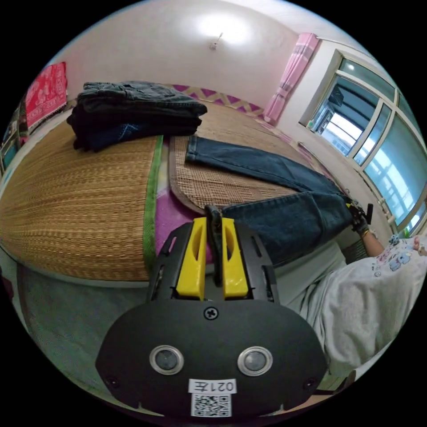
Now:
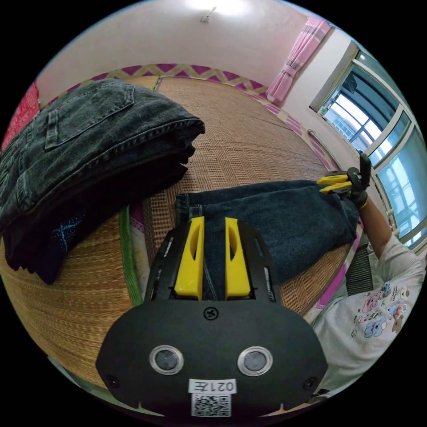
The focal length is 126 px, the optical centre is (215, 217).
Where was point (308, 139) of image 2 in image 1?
[298, 148]
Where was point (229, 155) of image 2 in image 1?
[221, 134]
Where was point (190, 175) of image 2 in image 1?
[197, 135]
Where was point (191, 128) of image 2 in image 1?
[200, 108]
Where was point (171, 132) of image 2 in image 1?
[191, 107]
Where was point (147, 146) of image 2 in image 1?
[181, 109]
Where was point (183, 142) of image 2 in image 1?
[196, 113]
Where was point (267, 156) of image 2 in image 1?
[249, 140]
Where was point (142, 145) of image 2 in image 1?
[179, 108]
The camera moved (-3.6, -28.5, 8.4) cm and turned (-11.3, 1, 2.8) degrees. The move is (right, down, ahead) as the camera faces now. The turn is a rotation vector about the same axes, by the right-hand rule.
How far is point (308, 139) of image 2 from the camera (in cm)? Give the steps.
Match in image 1: (298, 148)
Lens distortion: too large to triangulate
Estimated depth ≈ 82.4 cm
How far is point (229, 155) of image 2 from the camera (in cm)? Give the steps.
Match in image 1: (221, 134)
Lens distortion: too large to triangulate
Estimated depth ≈ 31.6 cm
